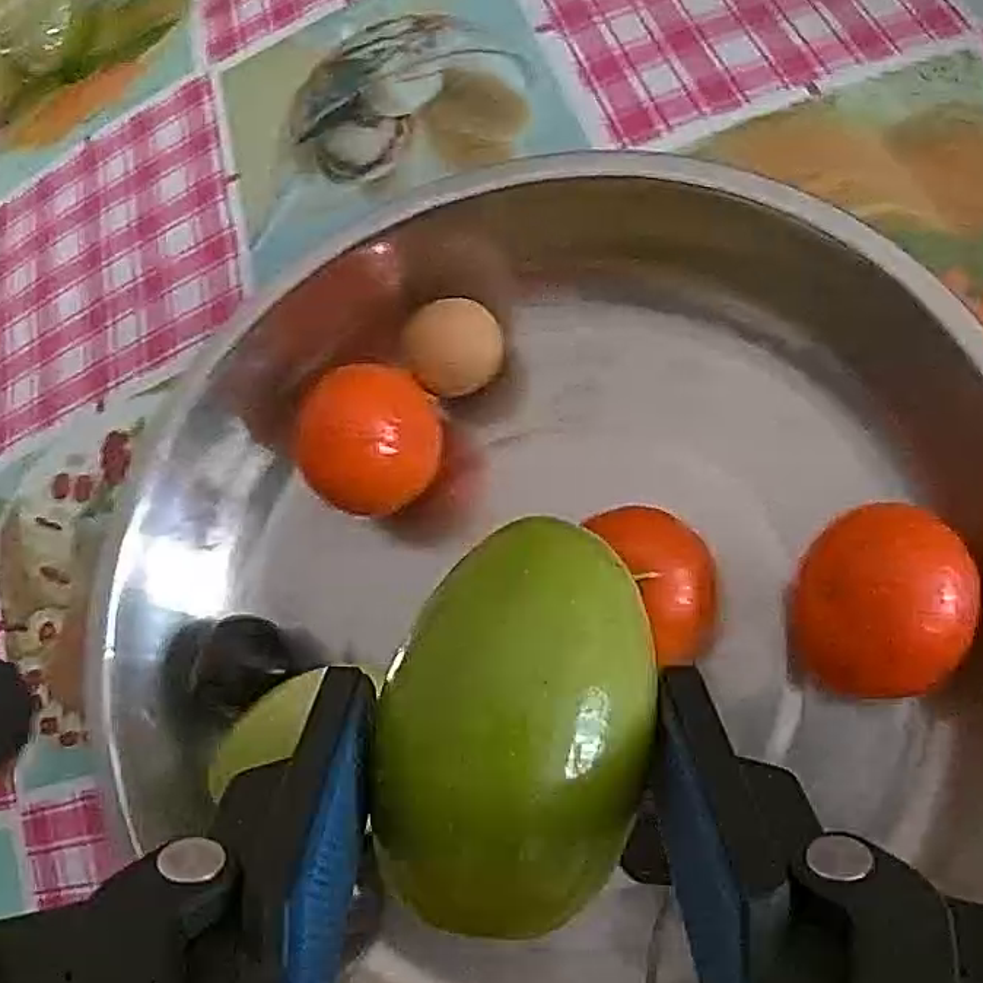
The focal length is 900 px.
Viewing this photo the right way up, on which side of the mango does the dark fruit near 231,658 appear: left or right?
left

Which vertical rule-of-thirds line is the bowl near 799,279 nearer to: left or right?
right

From the camera's view, is it untrue that the dark fruit near 231,658 is not to the left of the mango?
yes

If the two were slid sideways, each keeping its distance from the camera, until they overlapped in the picture, which of the mango or the dark fruit near 231,658 would be partly hidden?
the dark fruit

